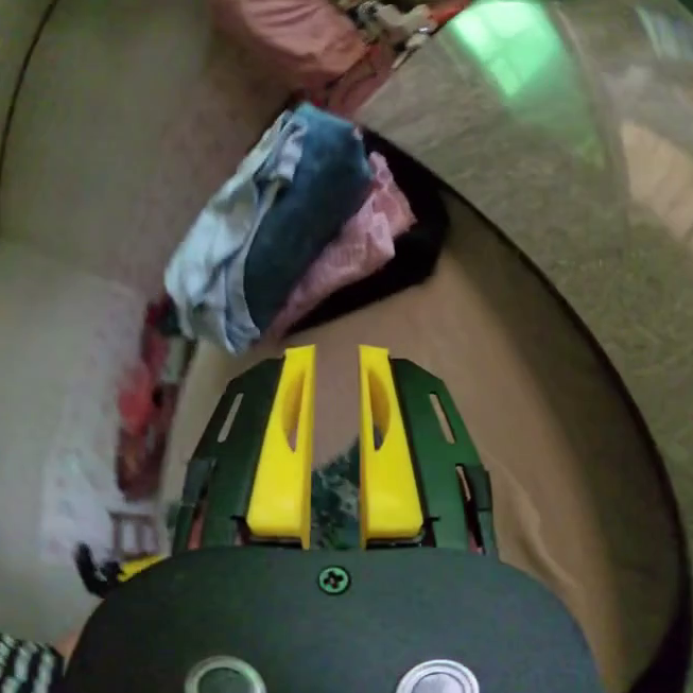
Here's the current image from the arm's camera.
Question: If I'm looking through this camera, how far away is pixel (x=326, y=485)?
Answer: Around 31.8 centimetres.

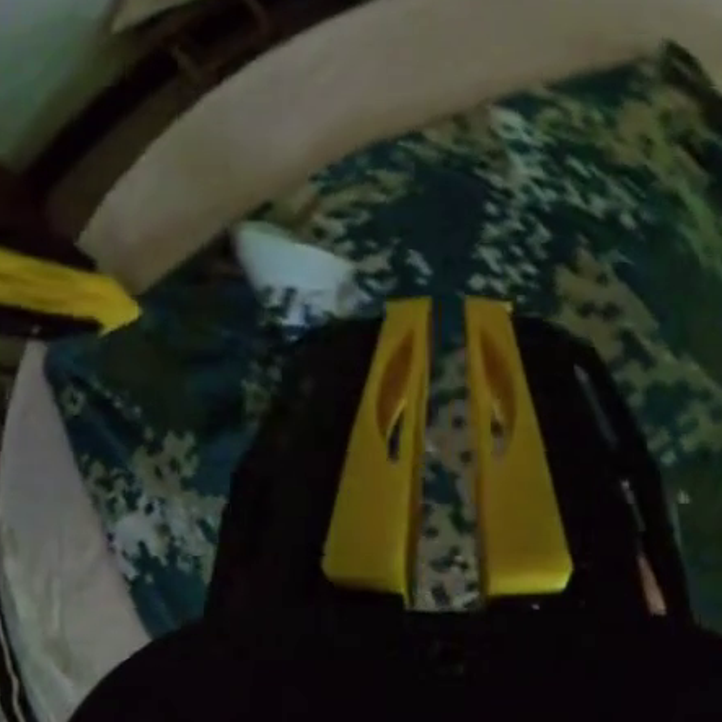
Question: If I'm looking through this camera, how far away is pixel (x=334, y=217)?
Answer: Around 30.7 centimetres.

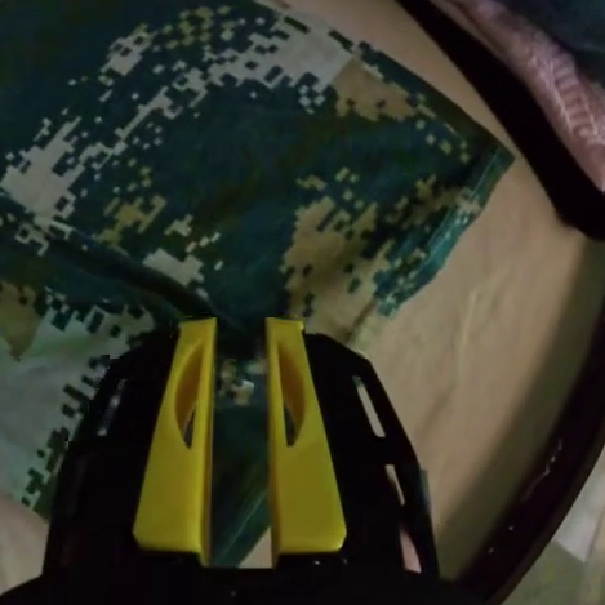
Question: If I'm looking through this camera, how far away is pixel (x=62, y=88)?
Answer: Around 18.9 centimetres.

